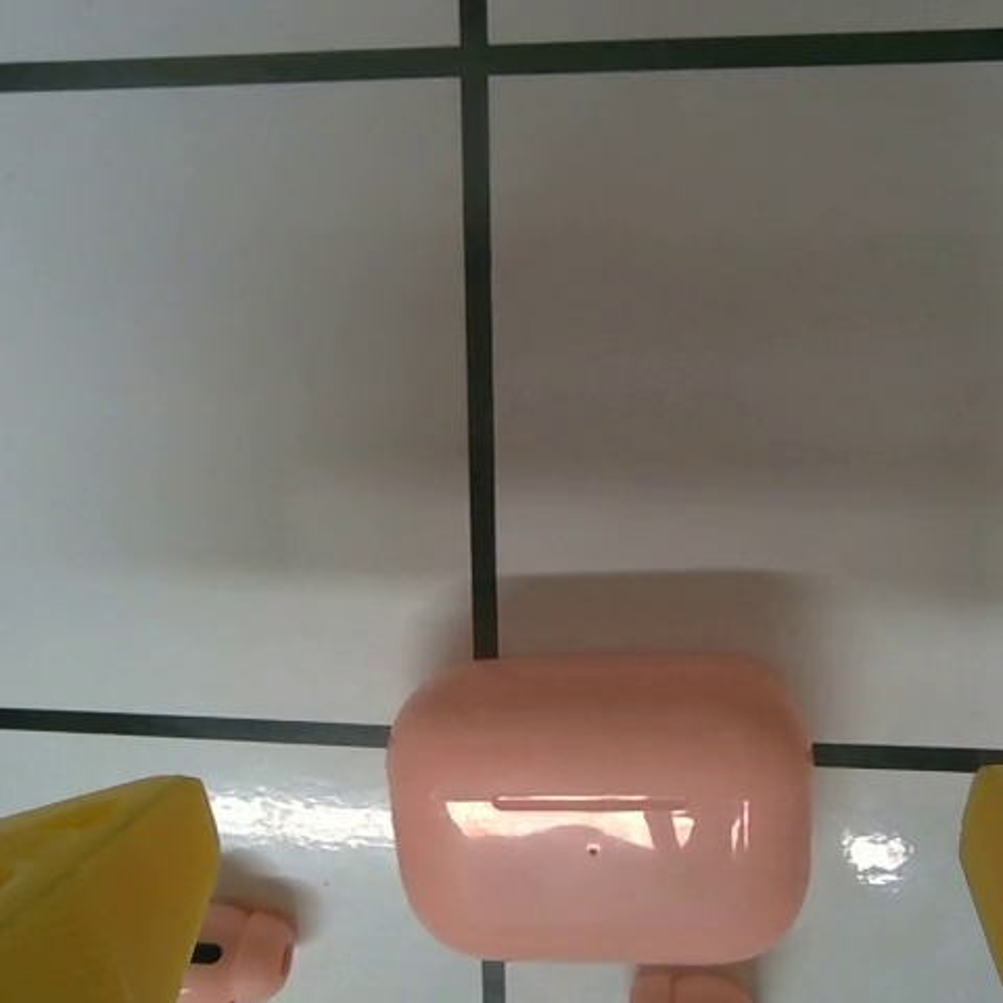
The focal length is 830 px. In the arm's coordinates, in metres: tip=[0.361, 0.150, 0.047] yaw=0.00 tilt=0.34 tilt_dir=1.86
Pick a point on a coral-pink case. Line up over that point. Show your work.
Coral-pink case: at (598, 803)
Going straight down, the gripper lands at: (596, 753)
Error right in the picture ~ 0.000 m
Error up in the picture ~ -0.007 m
Picture right, in the arm's axes = (cos(yaw), sin(yaw)) = (cos(0.00), sin(0.00)) = (1.000, 0.000)
Picture up, in the arm's axes = (-sin(yaw), cos(yaw)) = (0.000, 1.000)
Move = error right * picture right + error up * picture up = 0.000 * (1.000, 0.000) + (-0.007) * (0.000, 1.000) = (0.000, -0.007) m
Goal = tip + move = (0.361, 0.150) + (0.000, -0.007) = (0.361, 0.143) m
Length of the move = sqrt(0.000**2 + (-0.007)**2) = 0.007 m
Already lined up (within 0.02 m)? 0.007 < 0.02, so yes
